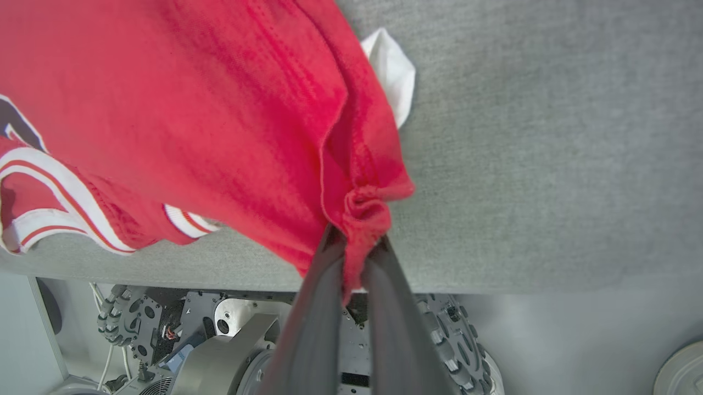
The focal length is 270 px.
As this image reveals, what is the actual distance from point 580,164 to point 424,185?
6.0 cm

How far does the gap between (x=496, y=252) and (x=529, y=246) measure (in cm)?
1.4

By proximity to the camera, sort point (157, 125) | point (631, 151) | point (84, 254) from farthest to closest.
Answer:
point (84, 254) → point (157, 125) → point (631, 151)

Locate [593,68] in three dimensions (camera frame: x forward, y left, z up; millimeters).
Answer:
(91, -87, 45)

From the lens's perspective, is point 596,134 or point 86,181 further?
point 86,181

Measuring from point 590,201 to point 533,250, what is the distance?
3.0 cm

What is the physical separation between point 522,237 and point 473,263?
0.024 metres

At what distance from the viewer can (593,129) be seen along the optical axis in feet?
0.316

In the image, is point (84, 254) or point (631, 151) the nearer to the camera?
point (631, 151)

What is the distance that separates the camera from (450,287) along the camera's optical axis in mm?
132

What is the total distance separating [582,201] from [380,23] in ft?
0.351

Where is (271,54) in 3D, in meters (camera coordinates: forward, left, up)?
(0.107, 0.031, 0.057)

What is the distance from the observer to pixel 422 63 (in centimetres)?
10.3

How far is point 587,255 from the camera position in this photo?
11.2 centimetres

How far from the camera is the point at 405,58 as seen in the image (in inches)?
4.04

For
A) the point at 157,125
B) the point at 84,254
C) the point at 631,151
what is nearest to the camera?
the point at 631,151

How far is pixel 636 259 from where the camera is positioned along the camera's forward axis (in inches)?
4.20

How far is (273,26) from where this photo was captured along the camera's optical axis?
0.103 metres

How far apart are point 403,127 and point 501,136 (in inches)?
1.52

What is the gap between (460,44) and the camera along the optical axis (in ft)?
0.322

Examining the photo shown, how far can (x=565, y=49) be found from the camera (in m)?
0.091

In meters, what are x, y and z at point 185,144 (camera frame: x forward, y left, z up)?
(0.124, 0.077, 0.024)

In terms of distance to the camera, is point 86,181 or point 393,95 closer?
point 393,95
